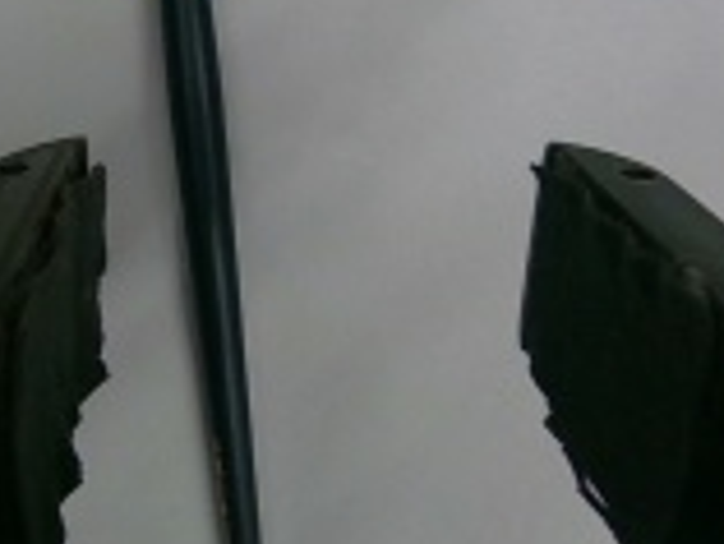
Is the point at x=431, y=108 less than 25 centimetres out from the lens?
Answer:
yep
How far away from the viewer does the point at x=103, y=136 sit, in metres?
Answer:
0.148 metres
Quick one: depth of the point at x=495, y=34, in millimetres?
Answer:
161 millimetres
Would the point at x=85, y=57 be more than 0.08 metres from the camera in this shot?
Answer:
yep
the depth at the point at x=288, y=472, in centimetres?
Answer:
16.6 centimetres
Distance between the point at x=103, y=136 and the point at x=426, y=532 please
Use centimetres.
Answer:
8.5 centimetres
